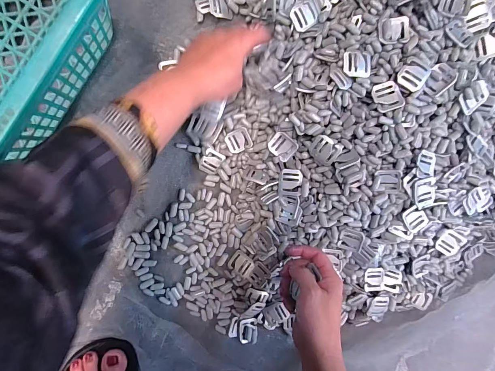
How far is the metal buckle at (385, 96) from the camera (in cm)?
34.1
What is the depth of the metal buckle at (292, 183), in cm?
39.2
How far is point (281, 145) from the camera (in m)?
0.381
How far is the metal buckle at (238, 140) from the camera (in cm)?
40.7
